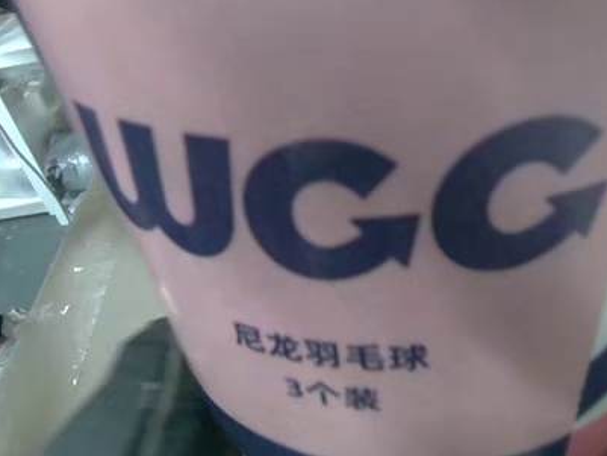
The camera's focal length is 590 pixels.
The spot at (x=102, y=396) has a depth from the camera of 0.063 meters.
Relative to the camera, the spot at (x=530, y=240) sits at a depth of 0.047 meters.
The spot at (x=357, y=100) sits 0.042 meters from the camera.
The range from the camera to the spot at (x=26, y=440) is 0.166 meters.
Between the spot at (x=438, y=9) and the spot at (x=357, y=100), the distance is 0.008 meters.
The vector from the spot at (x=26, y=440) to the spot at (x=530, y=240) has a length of 0.164 meters.
